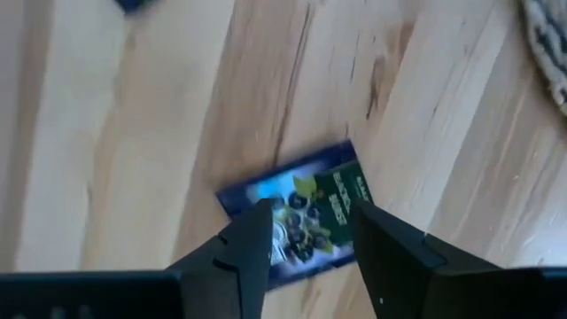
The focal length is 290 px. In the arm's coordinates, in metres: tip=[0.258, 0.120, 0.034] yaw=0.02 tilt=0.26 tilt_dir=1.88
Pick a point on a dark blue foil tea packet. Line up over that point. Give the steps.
Dark blue foil tea packet: pixel (314, 187)
Where the gripper would land: (315, 189)
Gap right in the picture ~ -0.001 m
Gap up in the picture ~ 0.001 m
Picture right, in the arm's axes = (cos(yaw), sin(yaw)) = (cos(0.02), sin(0.02)) = (1.000, 0.020)
Picture up, in the arm's axes = (-sin(yaw), cos(yaw)) = (-0.020, 1.000)
Move = gap right * picture right + gap up * picture up = -0.001 * (1.000, 0.020) + 0.001 * (-0.020, 1.000) = (-0.001, 0.001) m
Target = tip + move = (0.258, 0.120) + (-0.001, 0.001) = (0.257, 0.121) m
Distance to move = sqrt((-0.001)**2 + 0.001**2) = 0.001 m
Lined up already (within 0.02 m)? 0.001 < 0.02, so yes
